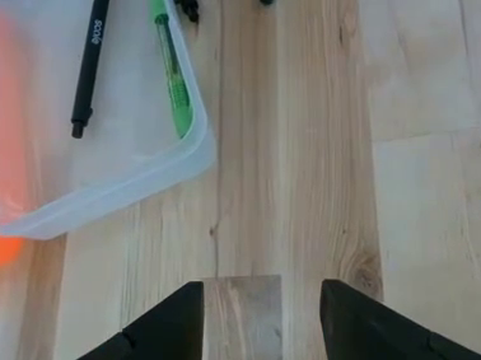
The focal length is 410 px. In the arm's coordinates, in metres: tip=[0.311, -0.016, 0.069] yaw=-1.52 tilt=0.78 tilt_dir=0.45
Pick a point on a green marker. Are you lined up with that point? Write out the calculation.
Green marker: pixel (172, 70)
Spot straight below the gripper: (317, 331)
Gap right in the picture ~ -0.069 m
Gap up in the picture ~ 0.149 m
Picture right, in the arm's axes = (cos(yaw), sin(yaw)) = (cos(-1.52), sin(-1.52)) = (0.051, -0.999)
Picture up, in the arm's axes = (-sin(yaw), cos(yaw)) = (0.999, 0.051)
Move = gap right * picture right + gap up * picture up = -0.069 * (0.051, -0.999) + 0.149 * (0.999, 0.051) = (0.145, 0.077) m
New position = tip + move = (0.311, -0.016) + (0.145, 0.077) = (0.456, 0.061) m
Length of the move = sqrt(0.145**2 + 0.077**2) = 0.164 m
Lined up (within 0.02 m)? 0.164 >= 0.02, so no
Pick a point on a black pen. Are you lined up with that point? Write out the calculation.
Black pen: pixel (89, 62)
Spot straight below the gripper: (317, 331)
Gap right in the picture ~ -0.127 m
Gap up in the picture ~ 0.171 m
Picture right, in the arm's axes = (cos(yaw), sin(yaw)) = (cos(-1.52), sin(-1.52)) = (0.051, -0.999)
Picture up, in the arm's axes = (-sin(yaw), cos(yaw)) = (0.999, 0.051)
Move = gap right * picture right + gap up * picture up = -0.127 * (0.051, -0.999) + 0.171 * (0.999, 0.051) = (0.164, 0.136) m
New position = tip + move = (0.311, -0.016) + (0.164, 0.136) = (0.475, 0.120) m
Length of the move = sqrt(0.164**2 + 0.136**2) = 0.213 m
Lined up (within 0.02 m)? 0.213 >= 0.02, so no
